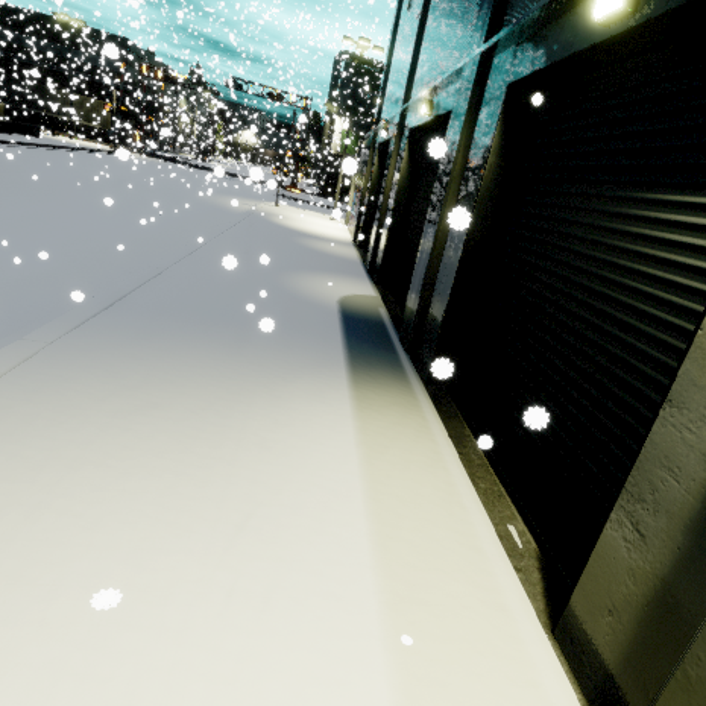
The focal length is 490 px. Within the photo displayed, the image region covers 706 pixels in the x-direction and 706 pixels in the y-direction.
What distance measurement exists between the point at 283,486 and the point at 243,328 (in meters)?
4.49

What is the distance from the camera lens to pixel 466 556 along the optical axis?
3.97 meters

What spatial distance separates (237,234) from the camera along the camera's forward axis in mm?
18163

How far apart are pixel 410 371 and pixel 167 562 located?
5.40m

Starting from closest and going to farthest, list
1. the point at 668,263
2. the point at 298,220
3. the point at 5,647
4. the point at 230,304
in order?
the point at 5,647, the point at 668,263, the point at 230,304, the point at 298,220

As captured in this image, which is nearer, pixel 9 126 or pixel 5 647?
pixel 5 647

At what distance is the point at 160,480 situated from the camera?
4.26 m

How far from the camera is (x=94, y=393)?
5.48 metres

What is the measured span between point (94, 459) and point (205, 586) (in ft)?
5.86

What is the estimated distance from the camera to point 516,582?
3772 mm

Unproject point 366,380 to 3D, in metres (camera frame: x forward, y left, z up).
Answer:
(7.41, -0.23, -0.44)

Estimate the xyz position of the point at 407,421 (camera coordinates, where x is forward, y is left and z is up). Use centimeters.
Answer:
(629, -73, -91)

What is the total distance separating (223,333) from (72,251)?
626cm

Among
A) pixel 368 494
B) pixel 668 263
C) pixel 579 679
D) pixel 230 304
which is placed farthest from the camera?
pixel 230 304

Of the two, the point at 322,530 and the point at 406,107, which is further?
the point at 406,107

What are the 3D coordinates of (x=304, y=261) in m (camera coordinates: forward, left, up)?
(15.90, 1.47, 2.82)

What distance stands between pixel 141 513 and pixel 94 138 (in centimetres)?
6603

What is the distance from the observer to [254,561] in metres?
3.56

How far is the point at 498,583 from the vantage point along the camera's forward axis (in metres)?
3.72

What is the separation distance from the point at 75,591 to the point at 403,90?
15720mm

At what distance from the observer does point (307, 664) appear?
2833 mm

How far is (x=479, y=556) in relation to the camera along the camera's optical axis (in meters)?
4.01

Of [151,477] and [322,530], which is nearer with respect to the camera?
[322,530]
